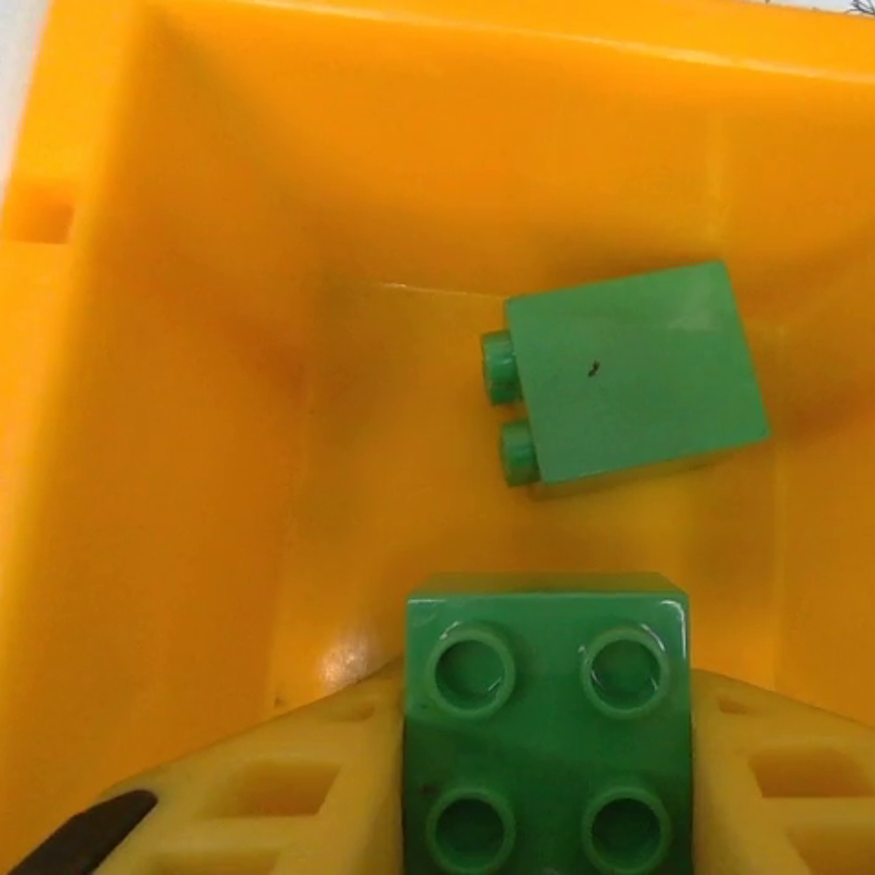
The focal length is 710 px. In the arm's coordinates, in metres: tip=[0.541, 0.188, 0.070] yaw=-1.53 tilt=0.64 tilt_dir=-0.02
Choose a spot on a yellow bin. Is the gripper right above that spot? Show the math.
Yellow bin: at (279, 208)
Going straight down, the gripper lands at: (543, 708)
Gap right in the picture ≈ -0.042 m
Gap up in the picture ≈ 0.078 m
Picture right, in the arm's axes = (cos(yaw), sin(yaw)) = (cos(-1.53), sin(-1.53)) = (0.041, -0.999)
Picture up, in the arm's axes = (-sin(yaw), cos(yaw)) = (0.999, 0.041)
Move = gap right * picture right + gap up * picture up = -0.042 * (0.041, -0.999) + 0.078 * (0.999, 0.041) = (0.076, 0.045) m
Goal = tip + move = (0.541, 0.188) + (0.076, 0.045) = (0.617, 0.233) m
Distance to move = sqrt(0.076^2 + 0.045^2) = 0.088 m
Lined up (within 0.02 m)? 0.088 >= 0.02, so no
